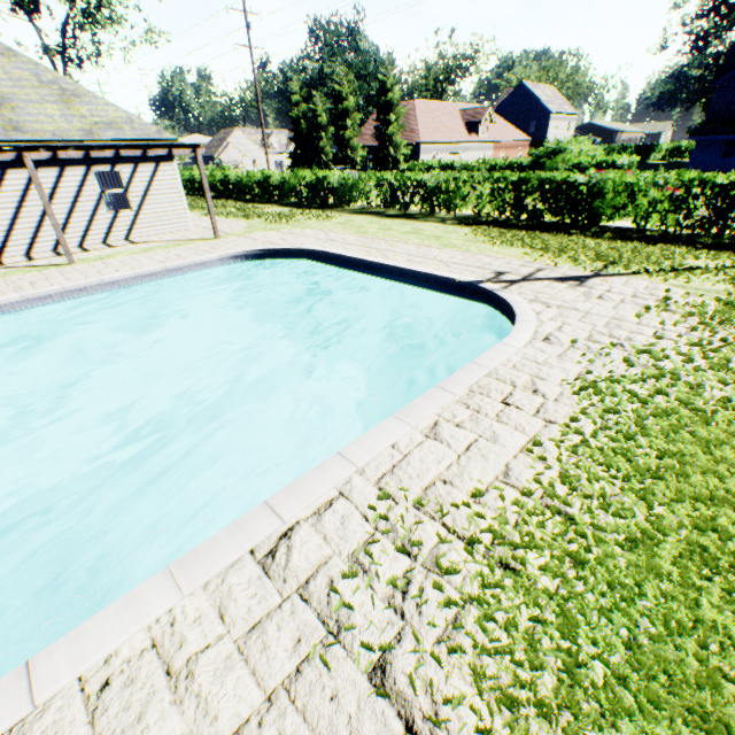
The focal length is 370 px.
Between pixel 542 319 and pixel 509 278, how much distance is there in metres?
2.47

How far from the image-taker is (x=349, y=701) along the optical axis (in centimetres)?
206

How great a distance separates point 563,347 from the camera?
5574mm

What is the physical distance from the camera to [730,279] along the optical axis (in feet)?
25.8

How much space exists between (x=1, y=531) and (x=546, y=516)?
8.27 metres

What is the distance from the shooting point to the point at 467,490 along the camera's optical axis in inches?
130

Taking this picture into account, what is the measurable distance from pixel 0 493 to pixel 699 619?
9.99 meters

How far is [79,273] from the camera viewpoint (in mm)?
10508

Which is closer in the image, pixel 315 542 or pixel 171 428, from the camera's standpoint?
pixel 315 542

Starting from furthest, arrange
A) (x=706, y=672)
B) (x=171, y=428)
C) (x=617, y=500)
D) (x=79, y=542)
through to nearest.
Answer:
(x=171, y=428), (x=79, y=542), (x=617, y=500), (x=706, y=672)

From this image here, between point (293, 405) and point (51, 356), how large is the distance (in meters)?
6.58

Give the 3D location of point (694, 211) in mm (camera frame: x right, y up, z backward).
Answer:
(9620, 4582, -10820)

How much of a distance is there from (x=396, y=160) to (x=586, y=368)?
38827 millimetres

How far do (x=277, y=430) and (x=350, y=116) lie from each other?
144ft

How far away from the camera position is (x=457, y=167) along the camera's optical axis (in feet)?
108

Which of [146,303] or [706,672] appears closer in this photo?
[706,672]

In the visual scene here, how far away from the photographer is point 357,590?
8.46ft

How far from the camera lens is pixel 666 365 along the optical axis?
16.4 feet

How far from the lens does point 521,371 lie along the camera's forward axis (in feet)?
16.5

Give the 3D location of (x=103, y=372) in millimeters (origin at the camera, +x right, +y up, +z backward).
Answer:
(-7659, -150, -10680)

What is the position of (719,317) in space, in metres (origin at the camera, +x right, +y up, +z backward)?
(5.94, 0.84, -6.20)

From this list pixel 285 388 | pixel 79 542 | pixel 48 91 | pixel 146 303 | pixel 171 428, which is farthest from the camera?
pixel 48 91

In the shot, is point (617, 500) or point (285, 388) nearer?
point (617, 500)
